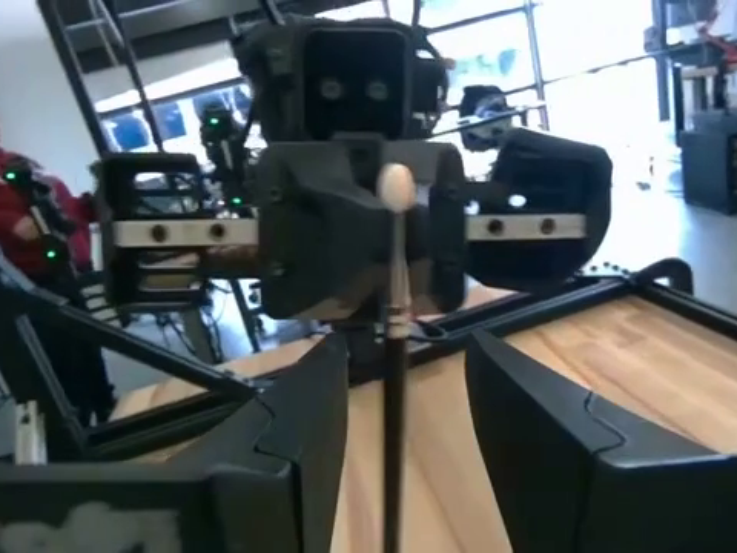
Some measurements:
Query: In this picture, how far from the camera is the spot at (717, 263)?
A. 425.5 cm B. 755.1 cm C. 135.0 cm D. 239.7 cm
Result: D
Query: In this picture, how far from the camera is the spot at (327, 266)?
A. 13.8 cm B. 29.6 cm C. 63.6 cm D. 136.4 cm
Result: A
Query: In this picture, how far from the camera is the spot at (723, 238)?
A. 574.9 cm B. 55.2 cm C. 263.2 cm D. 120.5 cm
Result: C
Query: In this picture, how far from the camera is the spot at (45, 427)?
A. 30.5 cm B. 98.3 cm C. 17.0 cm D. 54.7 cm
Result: D
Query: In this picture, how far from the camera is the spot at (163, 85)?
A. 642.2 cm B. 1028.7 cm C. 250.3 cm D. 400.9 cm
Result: D
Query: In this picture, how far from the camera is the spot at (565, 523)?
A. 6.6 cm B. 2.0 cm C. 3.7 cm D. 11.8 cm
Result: A
